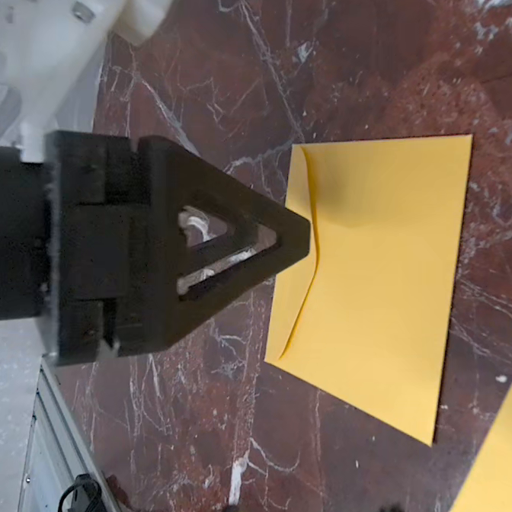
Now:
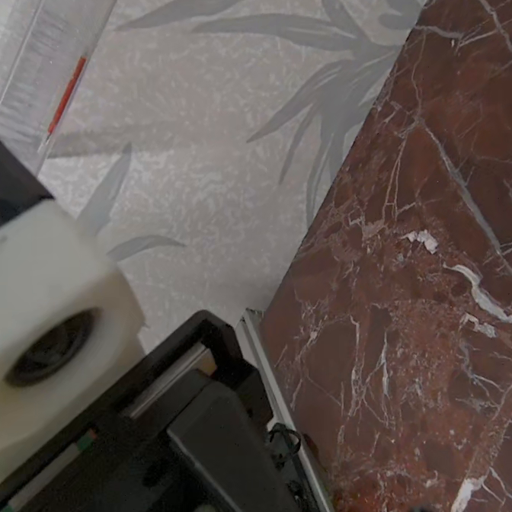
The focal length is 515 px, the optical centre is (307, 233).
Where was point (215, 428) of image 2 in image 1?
moved
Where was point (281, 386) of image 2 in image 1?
[80, 429]
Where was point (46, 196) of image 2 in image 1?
moved
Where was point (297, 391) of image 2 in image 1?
[93, 428]
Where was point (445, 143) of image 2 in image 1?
[158, 89]
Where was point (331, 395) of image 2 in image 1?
[118, 420]
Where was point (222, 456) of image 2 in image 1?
moved
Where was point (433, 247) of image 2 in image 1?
hidden
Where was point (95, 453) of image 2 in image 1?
moved
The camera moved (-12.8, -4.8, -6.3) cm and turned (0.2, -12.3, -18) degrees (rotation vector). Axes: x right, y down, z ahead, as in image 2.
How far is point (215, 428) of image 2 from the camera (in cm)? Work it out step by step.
In image 1: it moved, so can't triangulate
Depth: about 13.8 cm
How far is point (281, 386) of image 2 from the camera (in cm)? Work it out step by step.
In image 1: (80, 429)
Lens distortion: small, but non-square pixels can throw off triangulation
Depth: about 61.8 cm
